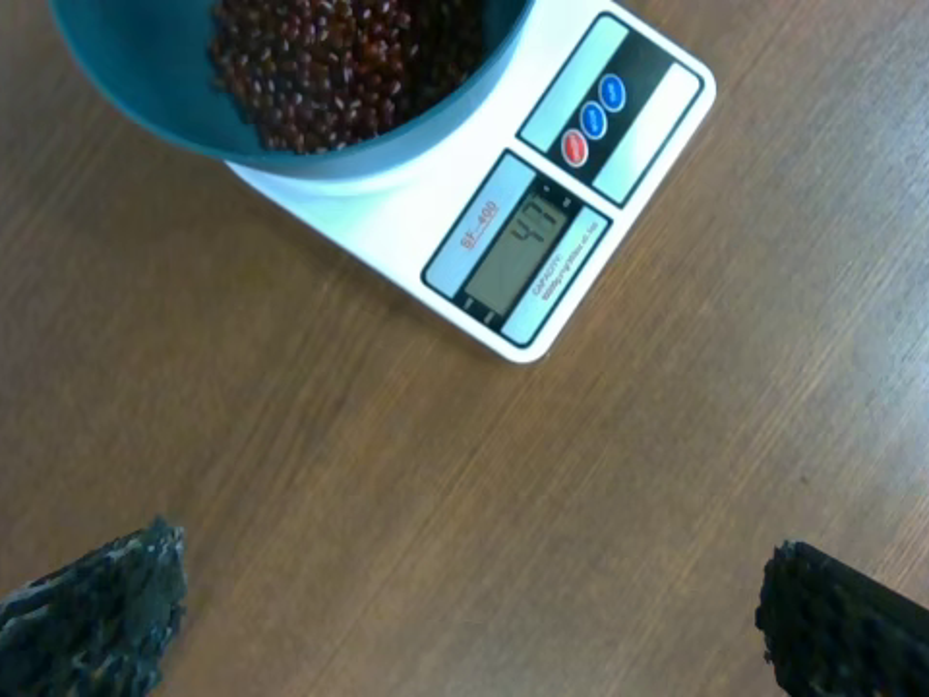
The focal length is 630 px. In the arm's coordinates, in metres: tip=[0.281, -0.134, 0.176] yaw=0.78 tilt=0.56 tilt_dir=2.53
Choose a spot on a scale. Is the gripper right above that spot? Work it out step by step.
Scale: at (569, 194)
Spot straight below the gripper: (527, 464)
Gap right in the picture ≈ 0.019 m
Gap up in the picture ≈ 0.116 m
Picture right, in the arm's axes = (cos(yaw), sin(yaw)) = (cos(0.78), sin(0.78)) = (0.711, 0.703)
Picture up, in the arm's axes = (-sin(yaw), cos(yaw)) = (-0.703, 0.711)
Move = gap right × picture right + gap up × picture up = 0.019 × (0.711, 0.703) + 0.116 × (-0.703, 0.711) = (-0.068, 0.096) m
Target = tip + move = (0.281, -0.134) + (-0.068, 0.096) = (0.213, -0.038) m
Distance to move = √((-0.068)² + 0.096²) = 0.118 m
Lined up (within 0.02 m)? 0.118 ≥ 0.02, so no
